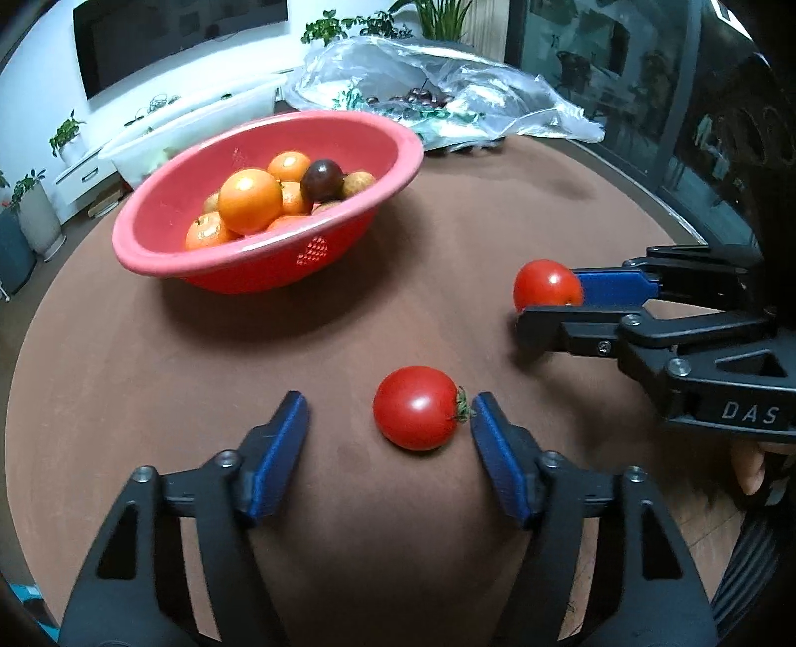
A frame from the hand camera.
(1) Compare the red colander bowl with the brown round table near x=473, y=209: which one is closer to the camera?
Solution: The nearer one is the red colander bowl.
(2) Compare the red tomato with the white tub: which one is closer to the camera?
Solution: The nearer one is the red tomato.
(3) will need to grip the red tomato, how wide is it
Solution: I'd say 1.4 inches.
